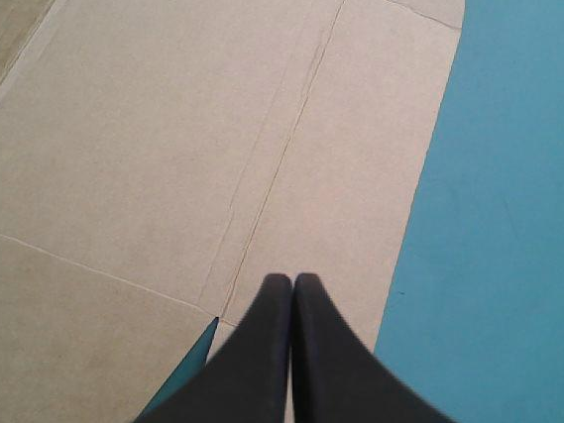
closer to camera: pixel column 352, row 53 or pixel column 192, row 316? pixel column 192, row 316
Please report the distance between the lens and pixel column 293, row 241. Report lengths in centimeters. 32.6 cm
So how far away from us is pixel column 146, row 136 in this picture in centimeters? 32.5 cm
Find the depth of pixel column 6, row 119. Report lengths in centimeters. 31.1 cm
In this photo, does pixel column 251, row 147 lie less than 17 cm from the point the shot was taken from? no
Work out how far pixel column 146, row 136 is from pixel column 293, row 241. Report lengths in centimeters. 12.1 cm
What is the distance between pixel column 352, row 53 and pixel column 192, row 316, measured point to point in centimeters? 22.4 cm
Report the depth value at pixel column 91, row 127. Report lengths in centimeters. 31.9 cm
